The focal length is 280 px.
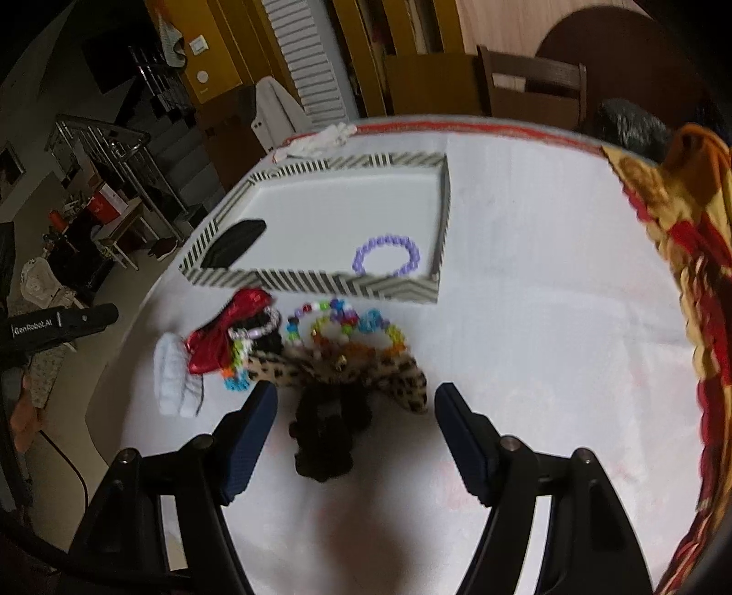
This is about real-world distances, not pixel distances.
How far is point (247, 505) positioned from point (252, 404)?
157mm

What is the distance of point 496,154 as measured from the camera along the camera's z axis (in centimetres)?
36.6

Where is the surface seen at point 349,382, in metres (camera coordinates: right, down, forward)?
(-0.003, 0.050, 0.199)

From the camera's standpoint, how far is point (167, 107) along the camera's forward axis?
7.216 ft

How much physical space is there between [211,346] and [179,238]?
7.639 ft

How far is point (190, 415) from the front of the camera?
23.1 centimetres

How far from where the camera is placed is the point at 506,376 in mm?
191

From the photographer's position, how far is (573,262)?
0.227 metres

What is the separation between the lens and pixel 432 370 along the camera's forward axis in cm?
21.0

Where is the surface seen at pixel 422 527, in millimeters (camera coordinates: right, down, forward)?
(47, 147, 147)

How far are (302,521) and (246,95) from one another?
1.245 metres

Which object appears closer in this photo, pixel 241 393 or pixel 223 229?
pixel 241 393

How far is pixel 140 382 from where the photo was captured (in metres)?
0.280

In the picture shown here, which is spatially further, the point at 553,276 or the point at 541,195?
the point at 541,195

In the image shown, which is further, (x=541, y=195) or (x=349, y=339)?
(x=541, y=195)

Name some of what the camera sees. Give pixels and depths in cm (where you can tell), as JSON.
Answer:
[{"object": "red-and-yellow cloth", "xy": [686, 229]}, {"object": "purple bead bracelet", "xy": [387, 261]}, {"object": "black pouch", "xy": [234, 243], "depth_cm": 33.6}, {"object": "white glove", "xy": [320, 137], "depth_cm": 52.4}, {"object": "red bow", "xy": [229, 330], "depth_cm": 25.6}, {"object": "striped tray", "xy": [311, 282], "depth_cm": 26.1}]

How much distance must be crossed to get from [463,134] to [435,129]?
0.062 metres

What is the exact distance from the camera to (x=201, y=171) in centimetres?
210.1
